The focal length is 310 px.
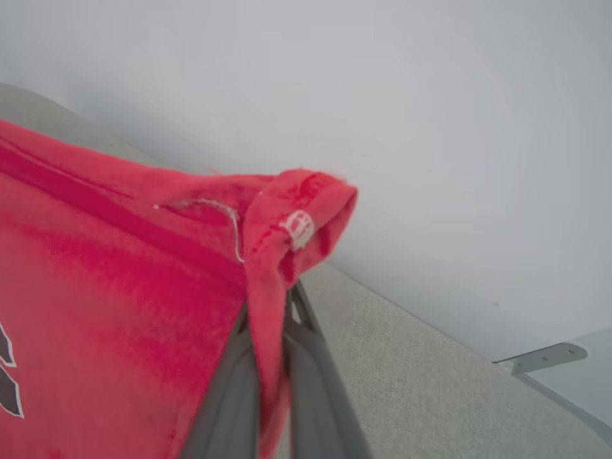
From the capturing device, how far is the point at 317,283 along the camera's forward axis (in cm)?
39.3

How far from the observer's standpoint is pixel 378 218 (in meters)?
0.476

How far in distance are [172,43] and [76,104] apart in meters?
0.276

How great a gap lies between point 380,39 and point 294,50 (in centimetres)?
8.7

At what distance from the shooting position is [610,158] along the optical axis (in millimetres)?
324

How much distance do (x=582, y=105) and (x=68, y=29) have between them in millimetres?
602

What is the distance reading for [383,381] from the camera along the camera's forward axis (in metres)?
0.349

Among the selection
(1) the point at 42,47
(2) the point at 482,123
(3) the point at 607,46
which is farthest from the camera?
(1) the point at 42,47

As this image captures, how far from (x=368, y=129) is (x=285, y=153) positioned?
0.119 metres

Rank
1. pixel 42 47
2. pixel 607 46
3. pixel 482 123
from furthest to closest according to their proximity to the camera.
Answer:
pixel 42 47
pixel 482 123
pixel 607 46

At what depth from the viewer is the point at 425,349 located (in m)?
0.388

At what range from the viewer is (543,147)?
0.335 meters

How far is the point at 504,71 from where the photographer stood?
0.973ft

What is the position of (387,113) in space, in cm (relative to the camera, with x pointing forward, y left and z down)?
(35.6, -8.7, -12.6)

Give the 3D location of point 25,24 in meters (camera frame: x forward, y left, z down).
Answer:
(0.406, 0.412, -0.305)

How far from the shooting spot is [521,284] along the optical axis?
1.518 feet

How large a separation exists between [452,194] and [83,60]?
0.547 m

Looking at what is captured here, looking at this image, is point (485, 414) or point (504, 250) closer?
point (485, 414)

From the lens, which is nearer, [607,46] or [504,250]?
[607,46]

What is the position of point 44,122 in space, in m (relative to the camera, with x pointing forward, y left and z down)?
(0.485, 0.446, -0.185)

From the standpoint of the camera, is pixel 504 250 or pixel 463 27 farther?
pixel 504 250

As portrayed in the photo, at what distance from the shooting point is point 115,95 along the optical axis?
18.15 inches

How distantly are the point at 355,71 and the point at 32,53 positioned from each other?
512mm
